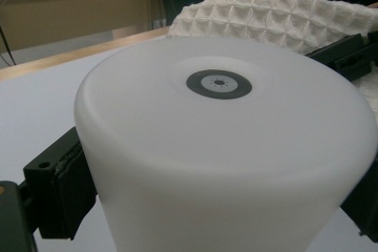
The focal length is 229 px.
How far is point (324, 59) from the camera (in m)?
0.13
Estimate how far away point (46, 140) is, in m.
0.22
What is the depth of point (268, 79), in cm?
6.7
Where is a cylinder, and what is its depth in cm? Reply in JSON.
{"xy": [223, 130], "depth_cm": 5.1}
